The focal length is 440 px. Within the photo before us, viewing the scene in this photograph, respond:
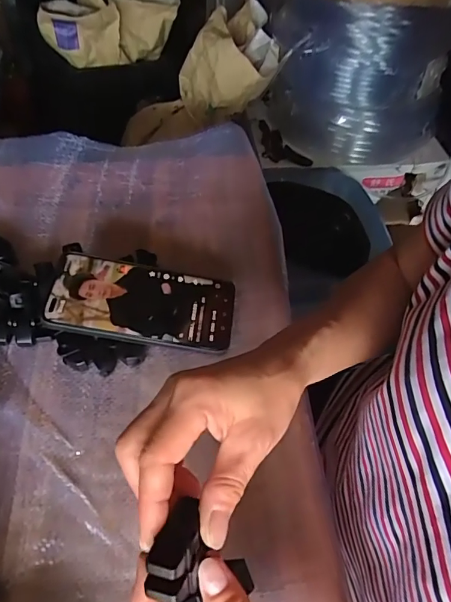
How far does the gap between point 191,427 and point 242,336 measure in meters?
0.184

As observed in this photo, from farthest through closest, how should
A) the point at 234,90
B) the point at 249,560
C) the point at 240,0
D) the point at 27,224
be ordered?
the point at 240,0 → the point at 234,90 → the point at 27,224 → the point at 249,560

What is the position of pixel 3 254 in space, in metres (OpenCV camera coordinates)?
(-0.227, -0.047, 0.458)

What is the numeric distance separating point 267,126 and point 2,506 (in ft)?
2.991

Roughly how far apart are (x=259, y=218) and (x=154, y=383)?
0.226m

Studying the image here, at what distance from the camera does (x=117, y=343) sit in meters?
0.390

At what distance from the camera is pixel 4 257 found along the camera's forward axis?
0.458 m

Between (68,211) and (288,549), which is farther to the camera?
(68,211)

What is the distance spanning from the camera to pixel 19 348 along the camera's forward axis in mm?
406

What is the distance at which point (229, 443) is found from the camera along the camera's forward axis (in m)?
0.238

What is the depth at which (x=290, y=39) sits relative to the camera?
86.1 centimetres

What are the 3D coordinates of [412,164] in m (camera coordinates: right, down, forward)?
(0.419, -0.305, 0.978)

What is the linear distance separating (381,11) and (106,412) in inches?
32.46

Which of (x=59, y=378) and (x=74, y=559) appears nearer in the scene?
(x=74, y=559)

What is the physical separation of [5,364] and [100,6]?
0.946m

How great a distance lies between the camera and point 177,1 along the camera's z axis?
1.129 m

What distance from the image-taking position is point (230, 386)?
0.239 m

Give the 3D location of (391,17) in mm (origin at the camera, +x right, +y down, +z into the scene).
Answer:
(298, -509, 789)

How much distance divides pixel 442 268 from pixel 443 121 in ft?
2.816

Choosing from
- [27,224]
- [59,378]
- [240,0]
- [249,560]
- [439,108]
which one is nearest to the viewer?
[249,560]

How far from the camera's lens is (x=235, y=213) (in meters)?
0.509

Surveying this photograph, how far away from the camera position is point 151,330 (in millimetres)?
389

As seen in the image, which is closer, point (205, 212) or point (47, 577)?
point (47, 577)
